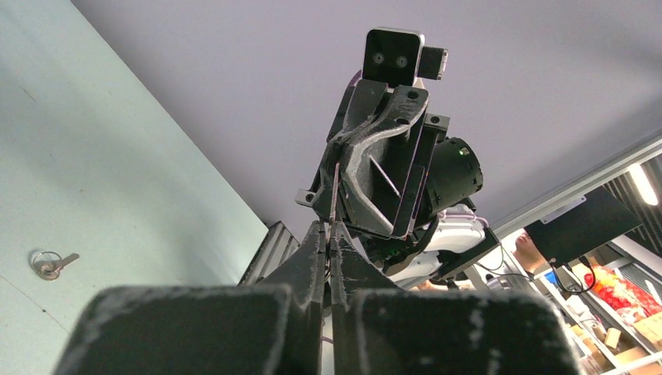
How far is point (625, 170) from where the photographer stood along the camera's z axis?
27.72 inches

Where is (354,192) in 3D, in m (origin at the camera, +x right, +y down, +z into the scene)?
(0.009, 0.002, 0.154)

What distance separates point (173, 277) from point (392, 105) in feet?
1.296

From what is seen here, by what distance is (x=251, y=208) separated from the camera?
79.2cm

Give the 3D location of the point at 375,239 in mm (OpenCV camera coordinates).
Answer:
(42, 51, 332)

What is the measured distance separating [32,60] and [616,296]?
464.0 centimetres

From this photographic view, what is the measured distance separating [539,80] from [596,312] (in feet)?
12.624

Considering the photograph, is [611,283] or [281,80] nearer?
[281,80]

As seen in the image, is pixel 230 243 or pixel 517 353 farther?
pixel 230 243

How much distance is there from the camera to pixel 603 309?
3.356 metres

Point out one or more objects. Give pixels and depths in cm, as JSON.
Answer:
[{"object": "thin silver key", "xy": [334, 191], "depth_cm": 14.9}]

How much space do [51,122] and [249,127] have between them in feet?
1.144

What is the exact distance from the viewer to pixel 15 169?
0.363 metres

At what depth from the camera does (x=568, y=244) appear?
0.858 m

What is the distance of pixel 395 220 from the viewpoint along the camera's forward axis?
0.200 metres

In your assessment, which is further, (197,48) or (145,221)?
(197,48)

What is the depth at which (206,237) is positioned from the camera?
56.1cm

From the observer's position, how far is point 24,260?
0.322 meters
